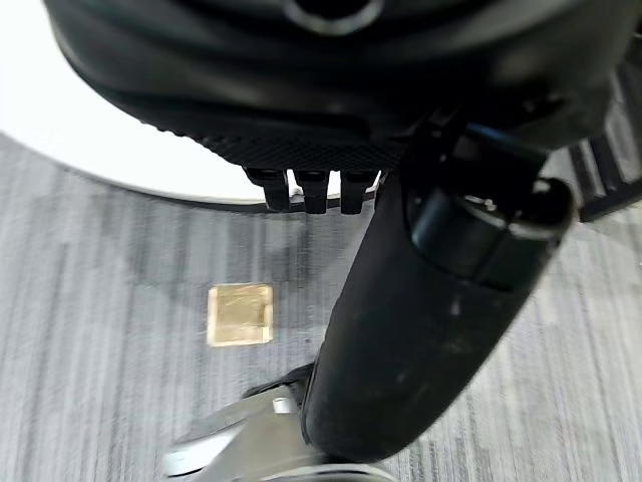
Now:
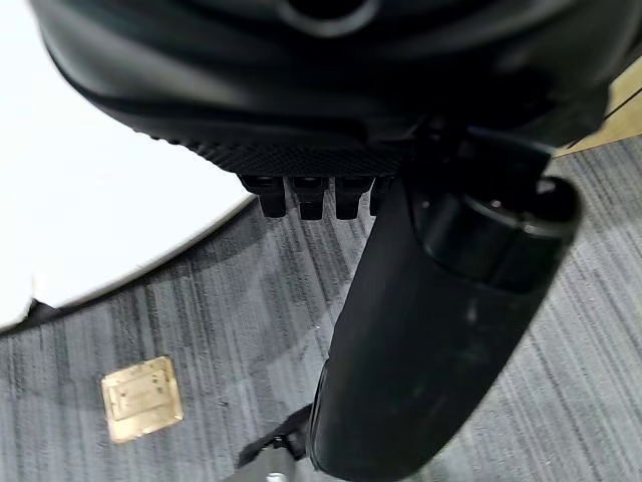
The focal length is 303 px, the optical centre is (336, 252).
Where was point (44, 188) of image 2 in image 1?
hidden
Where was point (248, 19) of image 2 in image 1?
on the gripper
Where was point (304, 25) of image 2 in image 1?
on the gripper
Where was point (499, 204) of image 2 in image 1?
on the gripper
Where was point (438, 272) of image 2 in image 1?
on the gripper
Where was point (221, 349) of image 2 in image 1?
[314, 293]
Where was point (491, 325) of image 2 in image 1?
on the gripper
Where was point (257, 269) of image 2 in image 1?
[360, 234]
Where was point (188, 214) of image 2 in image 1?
hidden
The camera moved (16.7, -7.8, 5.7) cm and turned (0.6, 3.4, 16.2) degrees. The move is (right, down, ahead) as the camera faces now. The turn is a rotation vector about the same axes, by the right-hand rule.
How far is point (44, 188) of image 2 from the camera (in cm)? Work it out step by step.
Same point in image 1: hidden, so can't triangulate
Depth ~ 25.3 cm
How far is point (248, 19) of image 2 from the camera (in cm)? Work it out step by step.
Same point in image 1: it moves with the camera, so can't triangulate
Depth ~ 4.1 cm
